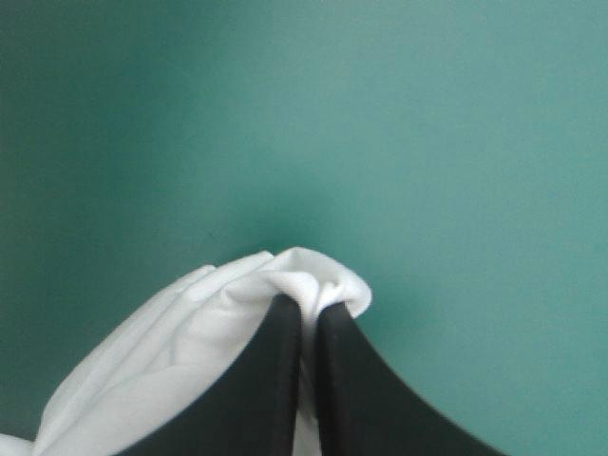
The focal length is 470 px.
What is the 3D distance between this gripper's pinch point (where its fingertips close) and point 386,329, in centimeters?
6.5

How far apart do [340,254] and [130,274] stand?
0.079 m

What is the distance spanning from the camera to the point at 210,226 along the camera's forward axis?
17.7cm

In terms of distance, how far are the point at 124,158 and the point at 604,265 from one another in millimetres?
187

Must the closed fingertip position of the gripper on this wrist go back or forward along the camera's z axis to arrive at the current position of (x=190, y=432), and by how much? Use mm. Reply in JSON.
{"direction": "back", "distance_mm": 59}

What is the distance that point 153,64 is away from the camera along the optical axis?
0.586ft

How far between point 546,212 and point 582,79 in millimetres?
54

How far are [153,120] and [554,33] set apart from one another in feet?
0.522

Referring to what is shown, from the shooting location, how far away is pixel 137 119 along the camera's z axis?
17.8 centimetres

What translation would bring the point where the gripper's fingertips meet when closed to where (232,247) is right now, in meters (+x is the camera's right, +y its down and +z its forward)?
(-0.028, -0.016, 0.055)

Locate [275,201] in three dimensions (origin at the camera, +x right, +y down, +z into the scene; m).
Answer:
(-0.011, -0.002, 0.178)

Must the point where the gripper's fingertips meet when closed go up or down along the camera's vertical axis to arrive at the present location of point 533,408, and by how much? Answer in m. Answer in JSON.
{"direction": "down", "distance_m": 0.044}

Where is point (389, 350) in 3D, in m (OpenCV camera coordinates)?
(0.032, 0.054, 0.177)

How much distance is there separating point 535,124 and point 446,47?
0.046m

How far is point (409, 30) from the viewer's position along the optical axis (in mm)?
183

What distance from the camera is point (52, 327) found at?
17.4 centimetres

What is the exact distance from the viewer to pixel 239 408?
0.233 feet

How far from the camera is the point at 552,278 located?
0.592 feet

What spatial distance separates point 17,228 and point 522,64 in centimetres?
20.1

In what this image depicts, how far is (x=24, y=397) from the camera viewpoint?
0.172 meters

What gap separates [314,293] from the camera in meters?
0.115

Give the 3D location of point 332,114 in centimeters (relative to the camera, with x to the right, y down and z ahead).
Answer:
(1.1, -3.5, 18.1)
